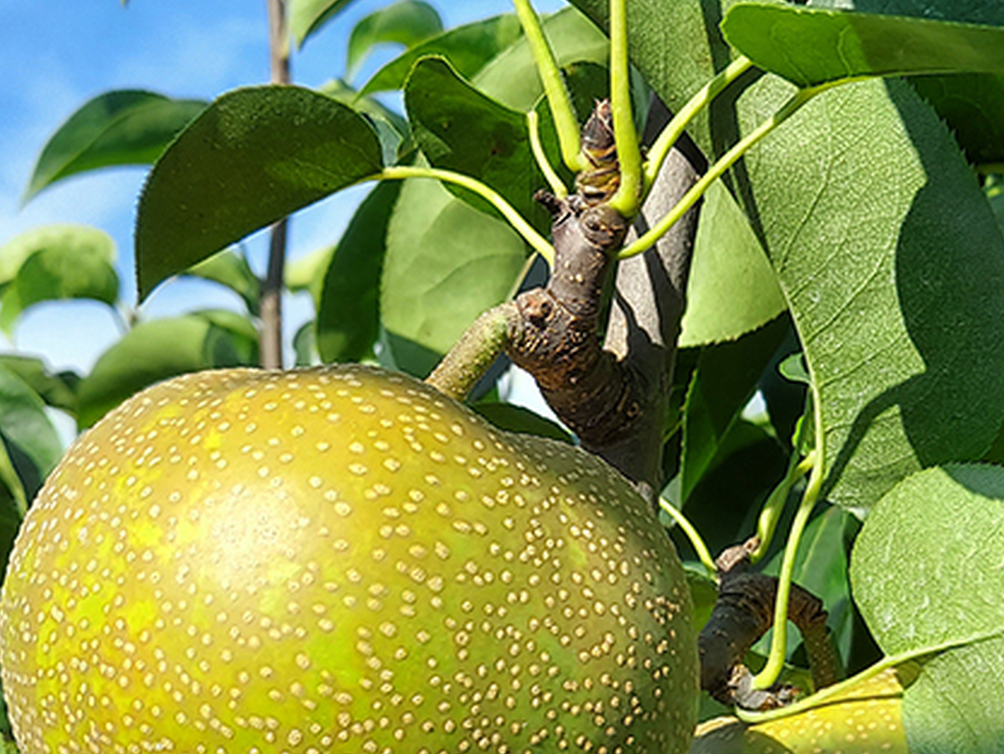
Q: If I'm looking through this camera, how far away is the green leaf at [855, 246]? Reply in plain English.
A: In camera coordinates, the green leaf at [855, 246] has a depth of 41.1 centimetres.
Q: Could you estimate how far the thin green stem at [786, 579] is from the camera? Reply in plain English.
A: From the viewpoint of this photo, the thin green stem at [786, 579] is 43.2 centimetres away.
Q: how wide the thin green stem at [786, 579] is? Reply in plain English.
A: The width across the thin green stem at [786, 579] works out to 0.2 centimetres.
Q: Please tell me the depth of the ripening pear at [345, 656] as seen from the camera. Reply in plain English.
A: The scene depth at the ripening pear at [345, 656] is 35.1 centimetres.
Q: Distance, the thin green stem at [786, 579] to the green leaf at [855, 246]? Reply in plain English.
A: In the real scene, the thin green stem at [786, 579] and the green leaf at [855, 246] are separated by 5.6 centimetres, point to point.
